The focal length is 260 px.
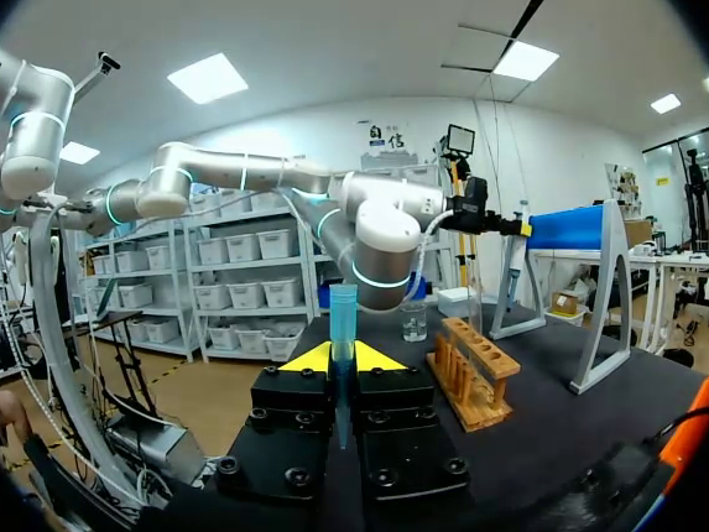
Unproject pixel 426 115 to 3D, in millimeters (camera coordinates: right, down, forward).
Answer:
(813, -1645, 2466)

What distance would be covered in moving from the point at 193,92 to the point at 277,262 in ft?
6.113

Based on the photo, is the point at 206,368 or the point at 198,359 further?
the point at 198,359

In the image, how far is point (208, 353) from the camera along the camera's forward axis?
2.170m

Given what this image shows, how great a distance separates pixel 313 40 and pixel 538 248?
214.0cm

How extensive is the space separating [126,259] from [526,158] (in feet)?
15.939

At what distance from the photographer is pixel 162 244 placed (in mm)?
2513

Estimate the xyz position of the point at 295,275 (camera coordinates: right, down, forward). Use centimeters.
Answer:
(-59.1, 9.5, 256.1)

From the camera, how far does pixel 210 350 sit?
217.7cm

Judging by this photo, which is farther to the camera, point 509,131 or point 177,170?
point 509,131

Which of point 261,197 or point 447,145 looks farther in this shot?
point 261,197

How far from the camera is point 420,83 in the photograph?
2.198 m

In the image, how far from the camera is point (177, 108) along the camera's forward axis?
6.285 ft

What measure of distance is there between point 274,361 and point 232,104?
2.643 metres

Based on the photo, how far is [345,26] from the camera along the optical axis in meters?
1.336

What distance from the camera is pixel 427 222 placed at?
17.66 inches

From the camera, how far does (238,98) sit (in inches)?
82.32

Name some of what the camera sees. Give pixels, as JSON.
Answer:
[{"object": "test tube", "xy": [343, 313]}]
